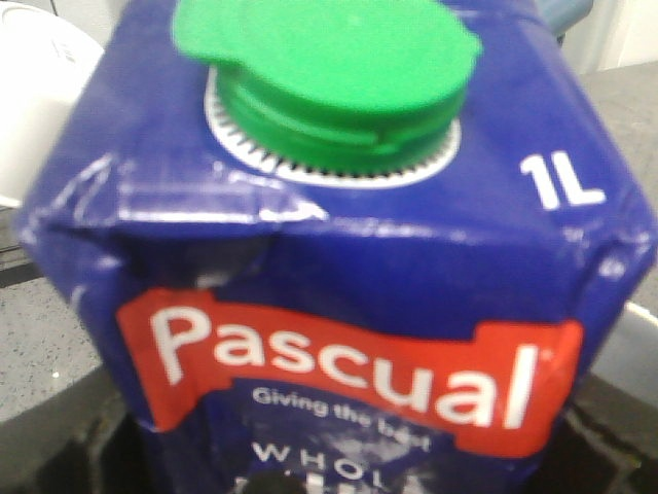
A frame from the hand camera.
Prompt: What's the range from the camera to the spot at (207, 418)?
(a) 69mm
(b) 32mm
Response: a

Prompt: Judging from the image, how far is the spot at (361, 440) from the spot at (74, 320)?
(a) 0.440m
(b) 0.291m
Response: b

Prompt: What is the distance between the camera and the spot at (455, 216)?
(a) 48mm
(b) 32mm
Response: a

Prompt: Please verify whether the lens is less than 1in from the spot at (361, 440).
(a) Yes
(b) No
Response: b

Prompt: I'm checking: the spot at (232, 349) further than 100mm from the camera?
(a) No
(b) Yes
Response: a

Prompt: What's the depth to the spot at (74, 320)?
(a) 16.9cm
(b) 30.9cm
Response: b

